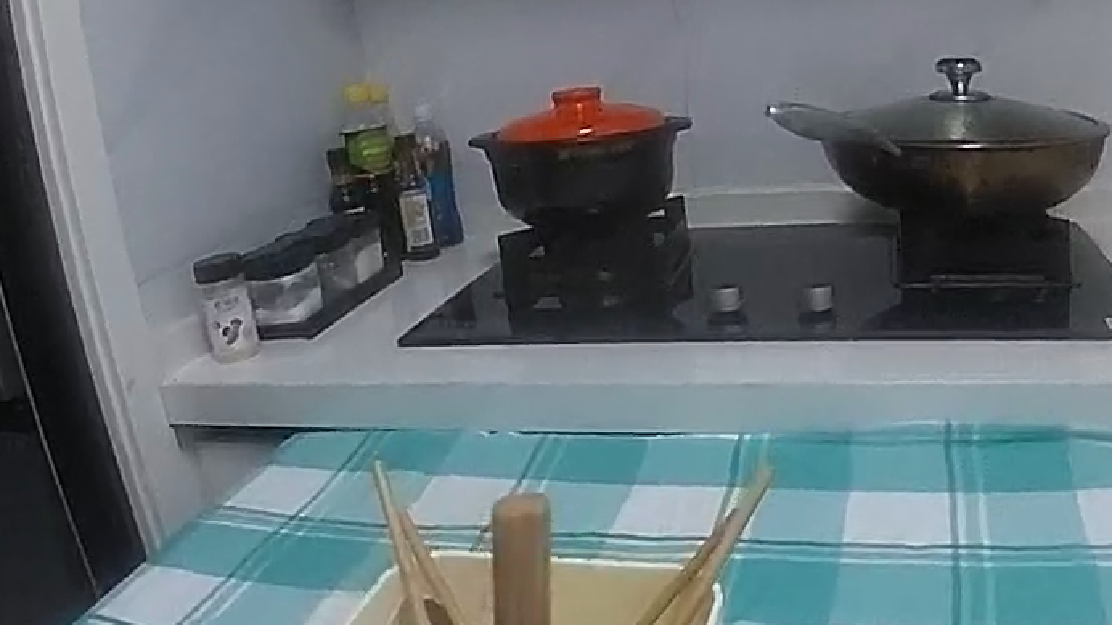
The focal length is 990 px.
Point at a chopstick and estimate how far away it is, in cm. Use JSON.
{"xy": [518, 524], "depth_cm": 11.8}
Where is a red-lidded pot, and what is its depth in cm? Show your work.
Pixel: (590, 161)
Edges: (502, 205), (671, 115)
Apparent size = sqrt((671 - 502)^2 + (205 - 115)^2) = 191 px
Physical size ≈ 21.1 cm
Depth = focal length * physical size / apparent size = 990 * 21.1 / 191 = 109.4 cm
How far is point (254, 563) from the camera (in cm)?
74.1
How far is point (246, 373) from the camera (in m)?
1.004
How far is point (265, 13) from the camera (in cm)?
116.6
